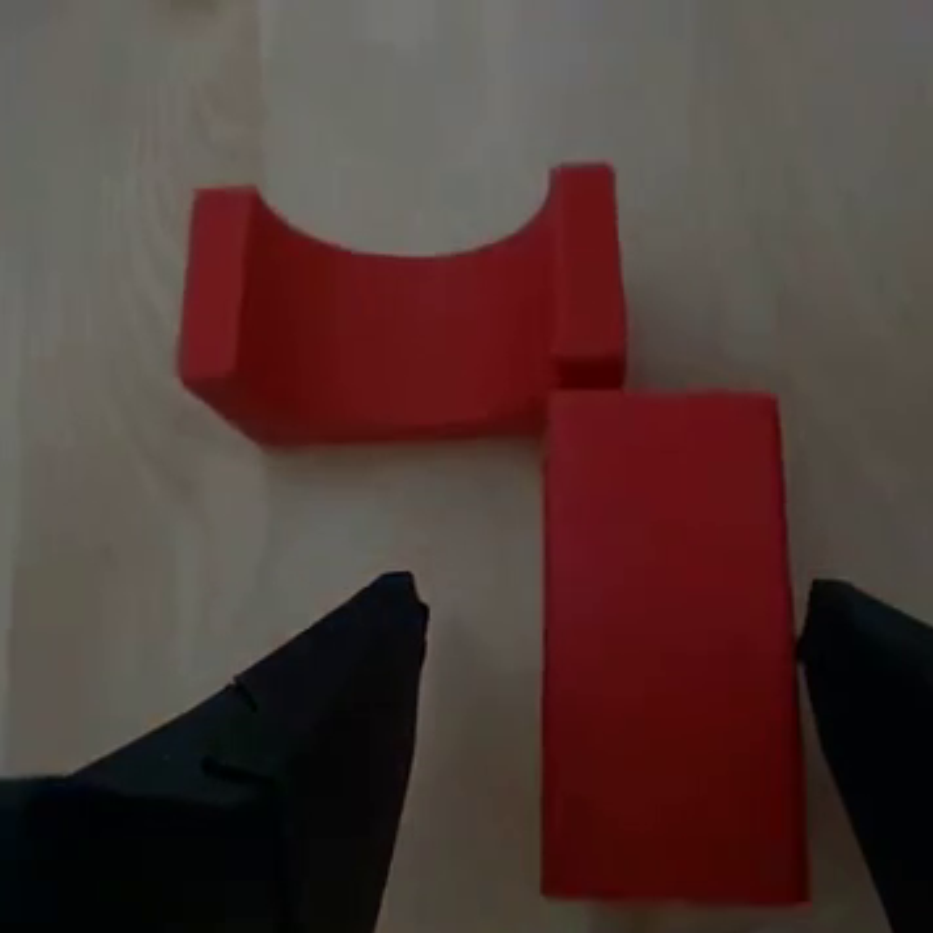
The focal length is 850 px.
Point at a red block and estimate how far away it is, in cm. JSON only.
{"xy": [672, 756], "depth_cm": 9.4}
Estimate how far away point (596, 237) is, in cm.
11.5
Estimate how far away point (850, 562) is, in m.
0.131
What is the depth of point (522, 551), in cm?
13.4
